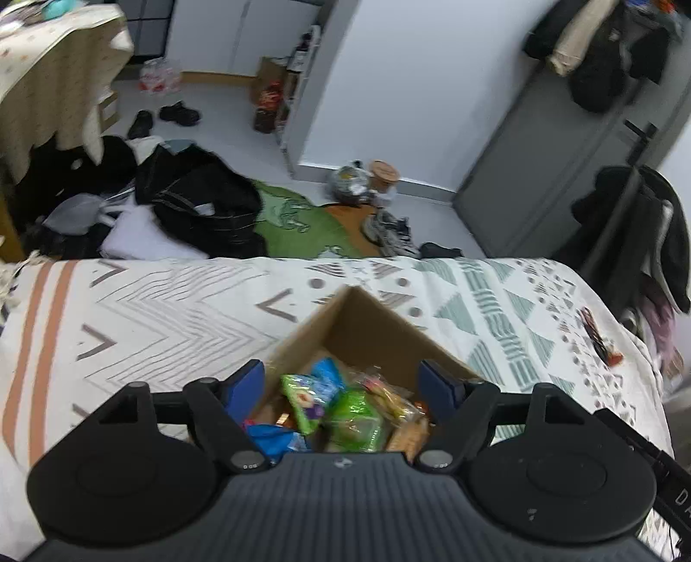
Prompt: Determine whether point <402, 308> is located at a distance greater than 10 in from the camera.
Response: Yes.

Prompt: Give the depth of point <171, 55> relative to the camera.
Response: 60.9 in.

Prompt: Kindly provide the distance between point <543, 410> and point <171, 55>.
Response: 99.4 in.

Prompt: What's the 3D distance point <500, 379> to point <529, 91>?
Response: 59.7 in.

Prompt: Report the depth value at point <529, 91>.
Response: 45.9 in.

Prompt: I want to know how far point <543, 410> is from the camera.
Response: 2.9 in.

Prompt: How far is point <402, 308> away from point <348, 435>?
Response: 8.0 in.

Prompt: Are the camera and point <500, 379> separated by more than 6.1 in?
Response: Yes.

